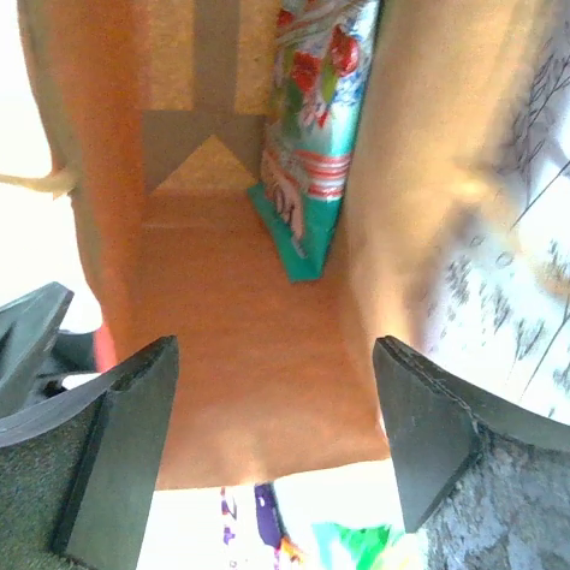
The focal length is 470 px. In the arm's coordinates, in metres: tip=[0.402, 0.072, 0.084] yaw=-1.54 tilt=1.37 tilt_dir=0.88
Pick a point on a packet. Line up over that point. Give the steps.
Packet: at (326, 31)
Spot straight below the gripper: (485, 330)
Gap right in the image ≈ -0.114 m
Gap up in the image ≈ 0.138 m
Image right, in the arm's axes = (cos(yaw), sin(yaw)) = (cos(-1.54), sin(-1.54)) = (0.031, -1.000)
Image up, in the arm's axes = (-sin(yaw), cos(yaw)) = (1.000, 0.031)
Move = gap right × image right + gap up × image up = -0.114 × (0.031, -1.000) + 0.138 × (1.000, 0.031) = (0.134, 0.118) m
Goal = tip + move = (0.402, 0.072) + (0.134, 0.118) = (0.536, 0.190) m
Distance to move = √(0.134² + 0.118²) = 0.179 m
Lined up before moving (within 0.02 m)? 0.179 ≥ 0.02, so no
